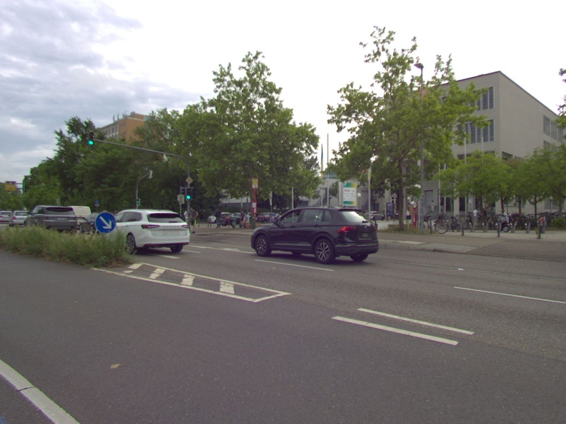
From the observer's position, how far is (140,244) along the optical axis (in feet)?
41.8

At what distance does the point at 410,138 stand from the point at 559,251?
31.2 feet

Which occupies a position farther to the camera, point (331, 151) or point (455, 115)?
point (331, 151)

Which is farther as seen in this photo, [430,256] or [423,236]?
[423,236]

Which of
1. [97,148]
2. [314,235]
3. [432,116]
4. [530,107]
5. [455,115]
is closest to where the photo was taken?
[314,235]

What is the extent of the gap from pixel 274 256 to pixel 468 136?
664 inches

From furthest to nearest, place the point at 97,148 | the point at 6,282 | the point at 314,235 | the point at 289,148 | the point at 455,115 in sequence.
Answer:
the point at 97,148, the point at 289,148, the point at 455,115, the point at 314,235, the point at 6,282

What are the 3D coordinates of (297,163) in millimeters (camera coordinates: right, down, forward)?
(1167, -3881, 32286)

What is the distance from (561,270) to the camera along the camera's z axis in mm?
9892

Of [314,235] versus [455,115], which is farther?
[455,115]

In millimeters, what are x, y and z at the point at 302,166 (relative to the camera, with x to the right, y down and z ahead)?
(1689, -3766, 33818)

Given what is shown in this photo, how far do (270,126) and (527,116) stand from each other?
4818 centimetres

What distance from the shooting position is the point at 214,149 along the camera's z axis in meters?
30.1

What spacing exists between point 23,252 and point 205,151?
16.2 m

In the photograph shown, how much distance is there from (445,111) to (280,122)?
43.0 feet

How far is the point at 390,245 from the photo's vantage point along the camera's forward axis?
1103cm

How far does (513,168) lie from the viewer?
29.7m

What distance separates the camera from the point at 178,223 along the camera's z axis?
1262cm

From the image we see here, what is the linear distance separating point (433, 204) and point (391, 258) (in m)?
51.4

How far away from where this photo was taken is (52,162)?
72.3 m

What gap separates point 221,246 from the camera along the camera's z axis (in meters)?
17.6

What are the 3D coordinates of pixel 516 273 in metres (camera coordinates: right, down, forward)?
(5.68, 1.46, 9.62)

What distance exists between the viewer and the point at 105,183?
58.7 meters
